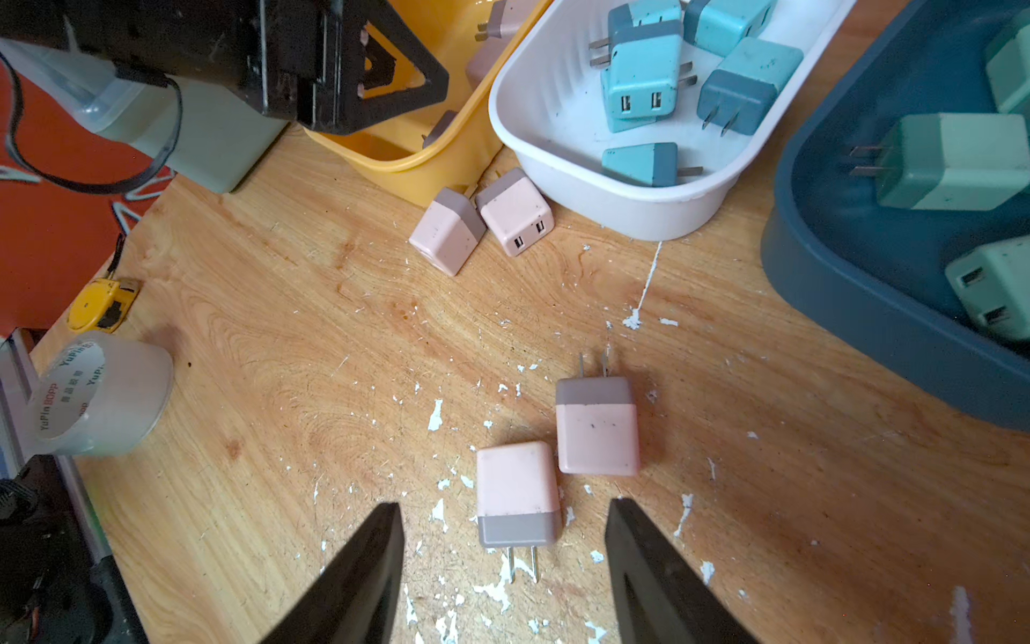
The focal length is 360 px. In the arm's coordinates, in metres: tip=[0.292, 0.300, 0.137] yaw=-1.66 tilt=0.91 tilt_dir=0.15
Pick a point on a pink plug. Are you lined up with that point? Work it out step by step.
Pink plug: at (518, 493)
Where the gripper would land if lowered vertically: (569, 501)
Gap right in the picture ≈ -0.022 m
Gap up in the picture ≈ 0.004 m
Picture right, in the arm's axes = (cos(yaw), sin(yaw)) = (cos(-1.66), sin(-1.66)) = (-0.089, -0.996)
Picture up, in the arm's axes = (-sin(yaw), cos(yaw)) = (0.996, -0.089)
Move = gap right × picture right + gap up × picture up = -0.022 × (-0.089, -0.996) + 0.004 × (0.996, -0.089) = (0.006, 0.022) m
New position = tip + move = (0.292, 0.300) + (0.006, 0.022) = (0.298, 0.322) m
Distance to move = √(0.006² + 0.022²) = 0.023 m
Lined up (within 0.02 m)? 0.023 ≥ 0.02, so no
